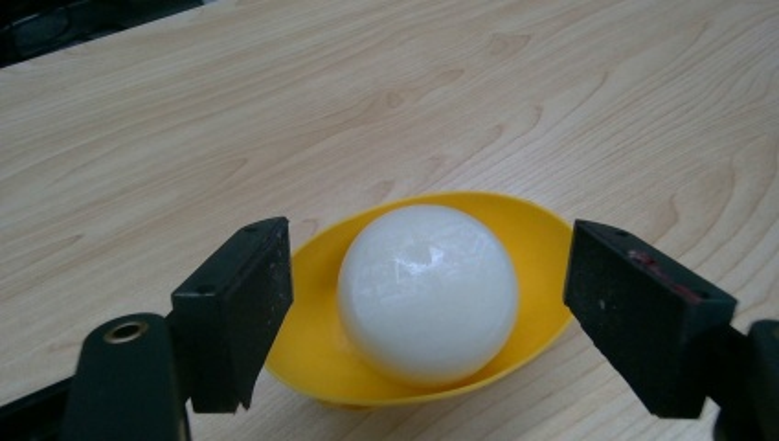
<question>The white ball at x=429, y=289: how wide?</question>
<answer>Maybe 6 centimetres.</answer>
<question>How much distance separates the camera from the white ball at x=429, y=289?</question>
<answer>Roughly 13 centimetres.</answer>
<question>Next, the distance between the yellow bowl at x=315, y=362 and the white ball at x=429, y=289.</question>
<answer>They're about 5 centimetres apart.</answer>
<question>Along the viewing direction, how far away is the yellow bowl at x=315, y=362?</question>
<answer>Looks like 15 centimetres.</answer>
